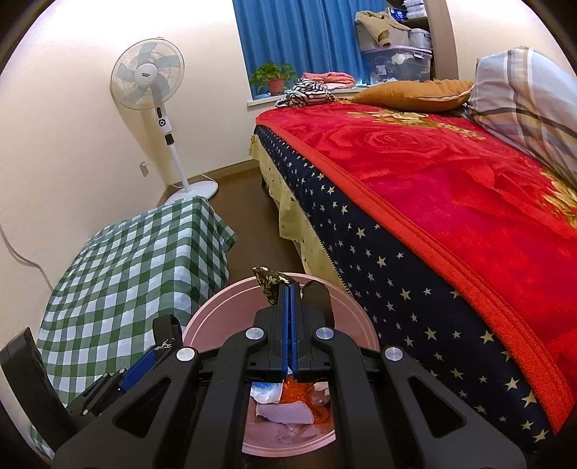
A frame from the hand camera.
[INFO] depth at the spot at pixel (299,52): 161.1 cm
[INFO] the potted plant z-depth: 140.6 cm
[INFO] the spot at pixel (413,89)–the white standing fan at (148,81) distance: 123.2 cm
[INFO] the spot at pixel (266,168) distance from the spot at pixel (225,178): 90.6 cm
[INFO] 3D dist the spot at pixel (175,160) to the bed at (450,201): 143.9 cm
